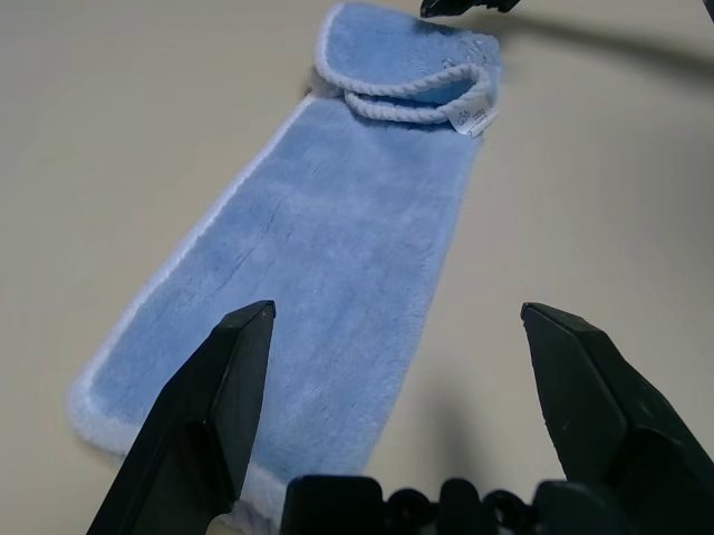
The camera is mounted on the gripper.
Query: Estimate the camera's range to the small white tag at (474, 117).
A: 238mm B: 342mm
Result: A
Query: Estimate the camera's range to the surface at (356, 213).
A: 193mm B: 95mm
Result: A
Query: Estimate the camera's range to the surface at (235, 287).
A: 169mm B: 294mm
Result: A
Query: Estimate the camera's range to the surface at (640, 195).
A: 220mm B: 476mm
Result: A
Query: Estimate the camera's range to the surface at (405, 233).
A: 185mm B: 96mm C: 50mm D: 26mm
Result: A
